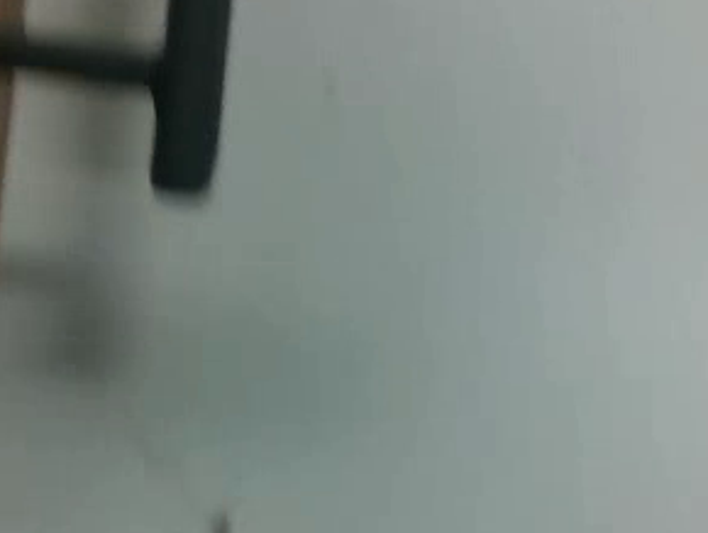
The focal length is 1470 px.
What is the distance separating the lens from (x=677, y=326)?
40.3 centimetres

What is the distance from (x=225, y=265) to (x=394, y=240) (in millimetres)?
46

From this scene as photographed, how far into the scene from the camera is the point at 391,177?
0.411 metres

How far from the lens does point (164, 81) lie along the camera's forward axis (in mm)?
336

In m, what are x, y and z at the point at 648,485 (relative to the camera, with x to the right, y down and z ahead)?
(0.076, 0.057, 0.387)

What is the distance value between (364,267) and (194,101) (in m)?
0.085

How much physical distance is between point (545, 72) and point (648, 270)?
0.064 metres

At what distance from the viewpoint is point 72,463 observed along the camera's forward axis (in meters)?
0.372

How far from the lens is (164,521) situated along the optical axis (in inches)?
14.55

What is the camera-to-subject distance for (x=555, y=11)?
0.435 m

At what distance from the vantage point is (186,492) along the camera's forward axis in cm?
37.3

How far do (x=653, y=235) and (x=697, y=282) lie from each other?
0.017 meters

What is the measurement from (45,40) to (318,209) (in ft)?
0.308

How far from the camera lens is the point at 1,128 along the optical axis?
1.245ft

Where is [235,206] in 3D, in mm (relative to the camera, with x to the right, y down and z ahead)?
(-32, -16, 403)

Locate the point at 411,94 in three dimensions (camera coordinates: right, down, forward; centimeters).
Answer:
(1.6, -4.8, 42.1)

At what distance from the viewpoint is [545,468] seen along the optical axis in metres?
0.386

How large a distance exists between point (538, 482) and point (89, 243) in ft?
0.441
